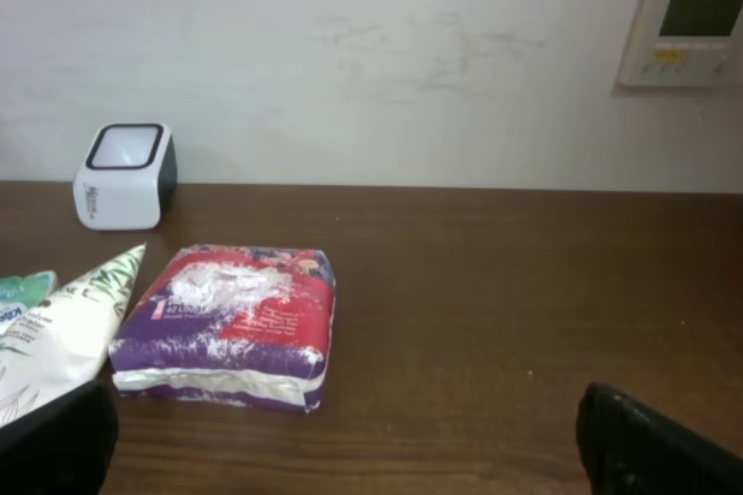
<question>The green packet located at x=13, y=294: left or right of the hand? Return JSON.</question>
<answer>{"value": "left"}</answer>
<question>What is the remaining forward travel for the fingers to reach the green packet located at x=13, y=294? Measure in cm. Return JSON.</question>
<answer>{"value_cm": 23.1}</answer>
